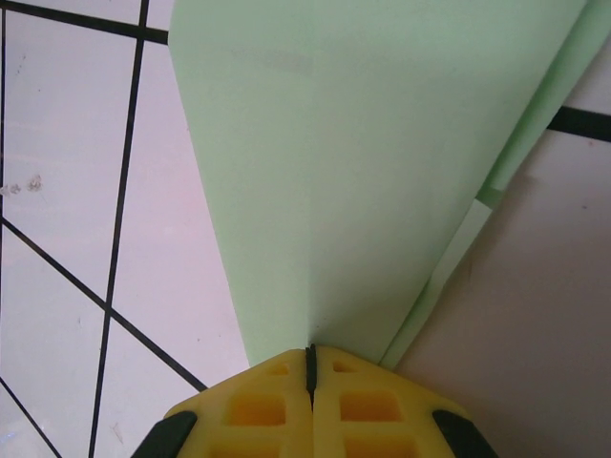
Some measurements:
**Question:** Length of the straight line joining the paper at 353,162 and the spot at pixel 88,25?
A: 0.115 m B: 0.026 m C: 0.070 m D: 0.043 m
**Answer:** A

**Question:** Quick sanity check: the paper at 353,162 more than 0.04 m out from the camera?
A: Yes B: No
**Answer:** A

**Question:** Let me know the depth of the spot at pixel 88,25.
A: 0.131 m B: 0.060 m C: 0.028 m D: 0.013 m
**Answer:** A

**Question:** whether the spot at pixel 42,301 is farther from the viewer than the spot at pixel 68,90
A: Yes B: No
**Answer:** A

